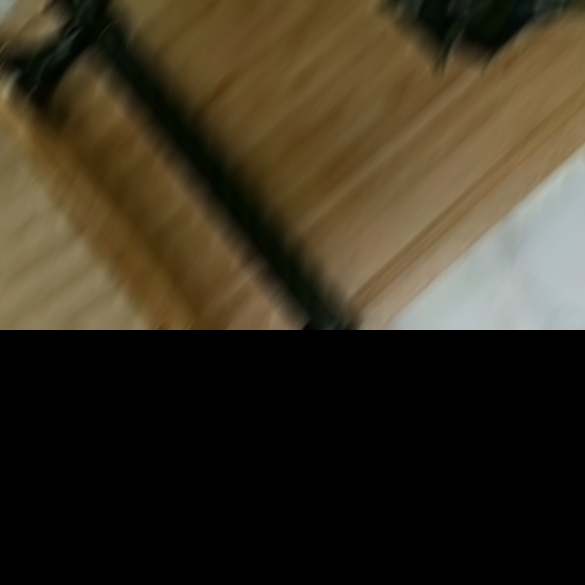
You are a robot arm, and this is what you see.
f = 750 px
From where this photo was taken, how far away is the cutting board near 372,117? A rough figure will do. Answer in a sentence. Measured from the camera, the cutting board near 372,117 is 43 cm away.
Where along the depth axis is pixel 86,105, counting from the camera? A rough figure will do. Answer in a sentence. The distance between the lens and pixel 86,105 is 45 cm.
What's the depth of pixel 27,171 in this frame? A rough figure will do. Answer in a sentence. Seen from the camera, pixel 27,171 lies at a depth of 45 cm.
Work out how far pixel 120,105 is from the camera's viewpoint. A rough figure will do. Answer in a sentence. In camera coordinates, pixel 120,105 has a depth of 45 cm.
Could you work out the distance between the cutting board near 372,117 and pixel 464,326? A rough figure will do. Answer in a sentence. The direct distance between the cutting board near 372,117 and pixel 464,326 works out to 13 cm.
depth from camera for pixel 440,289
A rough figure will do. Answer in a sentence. The camera sees pixel 440,289 at a depth of 42 cm.
